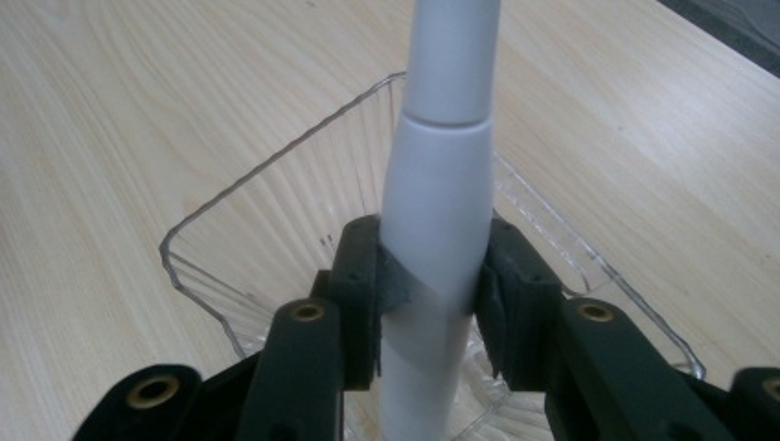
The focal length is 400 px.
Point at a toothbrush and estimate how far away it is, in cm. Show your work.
Location: (436, 203)
Endpoints: (381, 212), (489, 226)
Size in the image = sqrt((489 - 381)^2 + (226 - 212)^2) = 109 px
Physical size ≈ 2.3 cm
Distance from the camera = focal length * physical size / size in the image = 400 * 2.3 / 109 = 8.4 cm
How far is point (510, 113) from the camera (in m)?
0.26
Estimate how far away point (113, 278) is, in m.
0.22
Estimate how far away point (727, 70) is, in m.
0.27
